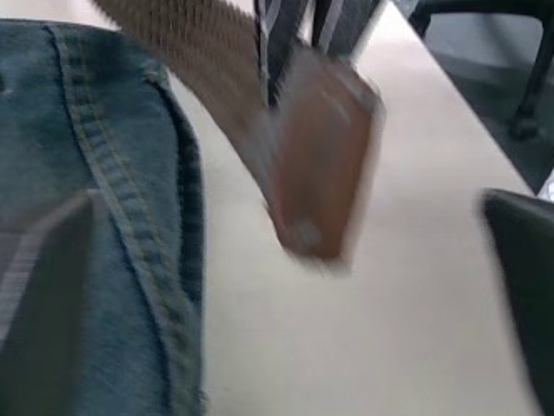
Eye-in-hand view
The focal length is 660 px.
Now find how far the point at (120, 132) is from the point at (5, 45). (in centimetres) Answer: 6.0 cm.
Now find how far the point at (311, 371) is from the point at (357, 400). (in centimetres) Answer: 1.6 cm.
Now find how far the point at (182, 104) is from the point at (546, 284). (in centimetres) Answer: 20.5 cm.
